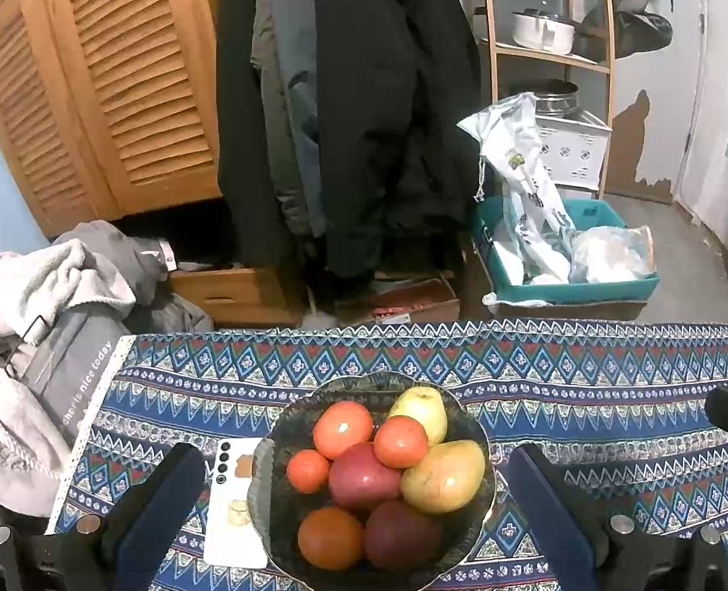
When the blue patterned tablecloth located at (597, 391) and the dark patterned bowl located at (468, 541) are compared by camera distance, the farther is the blue patterned tablecloth.
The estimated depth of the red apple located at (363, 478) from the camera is 295 mm.
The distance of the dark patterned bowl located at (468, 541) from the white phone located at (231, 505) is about 250 mm.
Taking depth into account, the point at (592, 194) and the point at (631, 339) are 481 mm apart.
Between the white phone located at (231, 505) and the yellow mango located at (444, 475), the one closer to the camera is the yellow mango.
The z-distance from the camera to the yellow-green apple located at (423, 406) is 332 mm.
